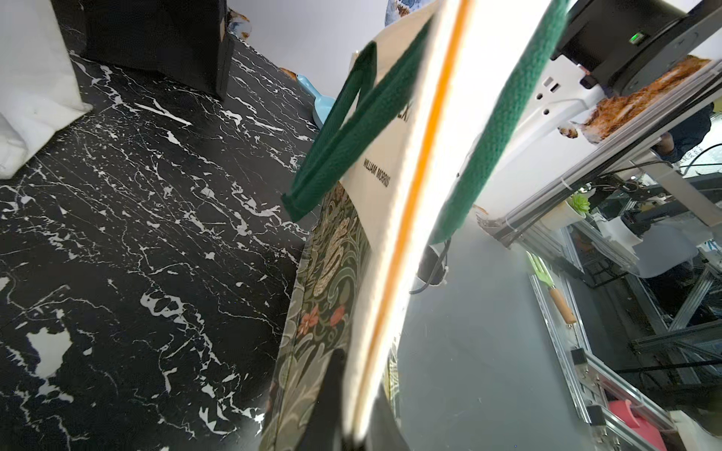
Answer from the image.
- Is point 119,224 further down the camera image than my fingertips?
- no
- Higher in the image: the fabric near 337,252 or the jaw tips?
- the fabric near 337,252
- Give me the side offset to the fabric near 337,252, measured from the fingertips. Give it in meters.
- left 0.012 meters
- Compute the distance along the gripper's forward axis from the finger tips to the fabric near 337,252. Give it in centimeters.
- approx. 9.3 centimeters
